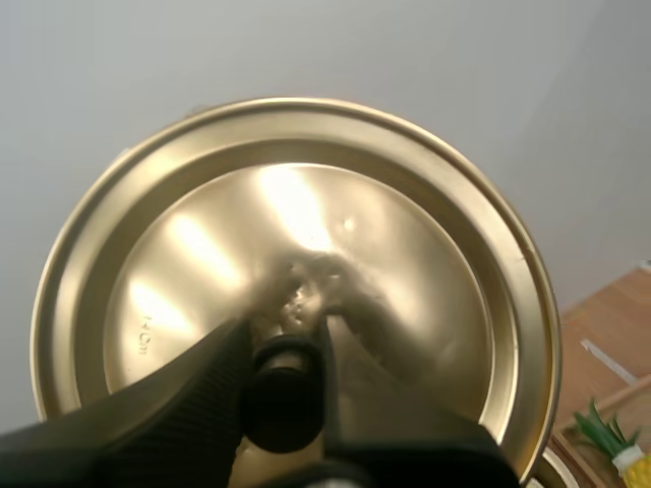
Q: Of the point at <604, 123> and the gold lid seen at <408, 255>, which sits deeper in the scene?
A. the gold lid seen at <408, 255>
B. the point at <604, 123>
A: B
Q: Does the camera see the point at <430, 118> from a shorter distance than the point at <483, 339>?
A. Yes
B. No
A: B
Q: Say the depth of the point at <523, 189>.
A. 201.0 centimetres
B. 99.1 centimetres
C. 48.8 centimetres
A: C
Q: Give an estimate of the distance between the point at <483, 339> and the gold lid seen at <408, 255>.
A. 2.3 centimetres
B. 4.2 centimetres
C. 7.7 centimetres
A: B
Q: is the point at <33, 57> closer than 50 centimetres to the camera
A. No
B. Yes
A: B
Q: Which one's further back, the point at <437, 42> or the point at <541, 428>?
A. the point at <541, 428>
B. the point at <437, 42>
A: B
